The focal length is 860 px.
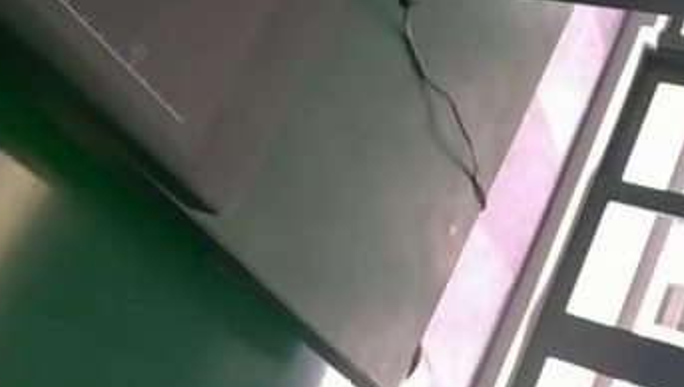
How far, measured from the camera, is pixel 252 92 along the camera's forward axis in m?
0.432

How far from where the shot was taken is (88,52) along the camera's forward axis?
35.1 cm

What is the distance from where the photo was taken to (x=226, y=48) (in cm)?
41.1

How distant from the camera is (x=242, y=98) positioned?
0.427 metres
